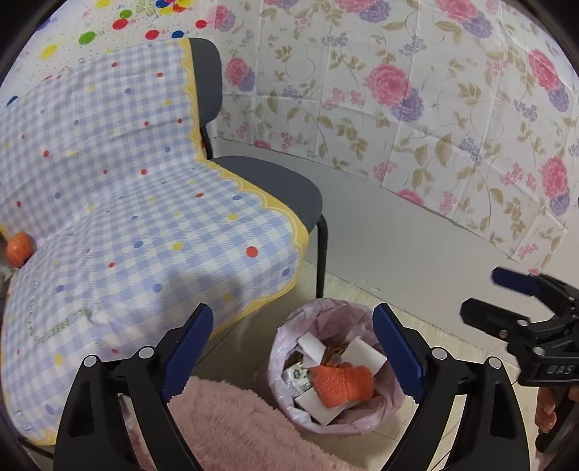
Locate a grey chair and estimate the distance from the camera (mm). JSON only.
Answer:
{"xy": [274, 188], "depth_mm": 369}

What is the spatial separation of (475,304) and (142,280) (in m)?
0.305

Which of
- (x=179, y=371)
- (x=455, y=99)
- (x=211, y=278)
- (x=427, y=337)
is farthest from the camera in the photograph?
(x=427, y=337)

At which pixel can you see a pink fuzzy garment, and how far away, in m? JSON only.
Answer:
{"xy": [235, 424], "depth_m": 0.149}

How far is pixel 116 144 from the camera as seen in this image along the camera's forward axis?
0.330 metres

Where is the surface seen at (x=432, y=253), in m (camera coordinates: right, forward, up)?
(0.415, 0.564, -0.021)

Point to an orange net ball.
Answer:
(342, 384)

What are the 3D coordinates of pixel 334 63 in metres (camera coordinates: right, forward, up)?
(0.109, 0.422, 0.467)

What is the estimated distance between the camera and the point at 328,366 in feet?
1.309

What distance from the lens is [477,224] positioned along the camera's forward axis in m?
0.436

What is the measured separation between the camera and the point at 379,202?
586 mm

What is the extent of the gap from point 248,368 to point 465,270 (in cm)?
70.7

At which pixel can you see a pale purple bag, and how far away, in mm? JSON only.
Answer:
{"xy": [289, 333], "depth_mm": 396}

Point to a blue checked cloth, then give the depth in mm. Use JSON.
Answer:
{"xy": [126, 202], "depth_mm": 339}

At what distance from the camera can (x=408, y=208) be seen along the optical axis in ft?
1.781

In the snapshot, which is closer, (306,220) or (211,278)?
(211,278)

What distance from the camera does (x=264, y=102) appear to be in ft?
1.955

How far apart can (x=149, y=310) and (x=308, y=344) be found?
1.034 ft

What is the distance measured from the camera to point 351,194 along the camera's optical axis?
2.057ft

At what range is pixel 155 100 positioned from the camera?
1.142 ft

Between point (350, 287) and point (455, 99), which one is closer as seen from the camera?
point (455, 99)

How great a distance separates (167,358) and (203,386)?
16.0 cm
